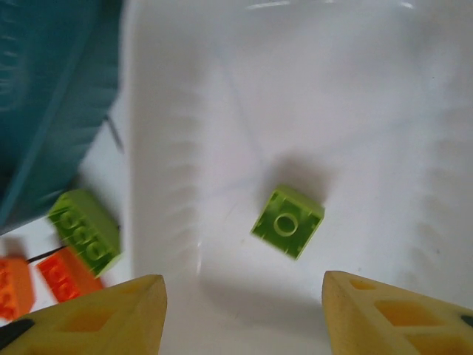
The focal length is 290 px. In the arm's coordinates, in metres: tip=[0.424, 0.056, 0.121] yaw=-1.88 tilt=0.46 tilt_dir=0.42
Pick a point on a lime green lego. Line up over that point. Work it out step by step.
Lime green lego: pixel (287, 221)
Spot straight below the gripper: (285, 221)
Offset right in the picture ≈ 0.001 m
Offset up in the picture ≈ -0.001 m
Picture right, in the arm's axes = (cos(yaw), sin(yaw)) = (cos(-1.88), sin(-1.88)) = (-0.304, -0.953)
Picture up, in the arm's axes = (-sin(yaw), cos(yaw)) = (0.953, -0.304)
Move = offset right × picture right + offset up × picture up = 0.001 × (-0.304, -0.953) + (-0.001) × (0.953, -0.304) = (-0.001, -0.001) m
Target = tip + move = (0.424, 0.056) + (-0.001, -0.001) = (0.423, 0.055) m
Distance to move = √((-0.001)² + (-0.001)²) = 0.001 m
Lined up already (within 0.02 m)? 0.001 < 0.02, so yes
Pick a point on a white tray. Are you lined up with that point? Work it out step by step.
White tray: pixel (384, 89)
Spot straight below the gripper: (285, 221)
Offset right in the picture ≈ 0.052 m
Offset up in the picture ≈ 0.073 m
Picture right, in the arm's axes = (cos(yaw), sin(yaw)) = (cos(-1.88), sin(-1.88)) = (-0.304, -0.953)
Picture up, in the arm's axes = (-sin(yaw), cos(yaw)) = (0.953, -0.304)
Move = offset right × picture right + offset up × picture up = 0.052 × (-0.304, -0.953) + 0.073 × (0.953, -0.304) = (0.054, -0.072) m
Target = tip + move = (0.424, 0.056) + (0.054, -0.072) = (0.478, -0.016) m
Distance to move = √(0.054² + (-0.072)²) = 0.090 m
Lined up (within 0.02 m)? 0.090 ≥ 0.02, so no
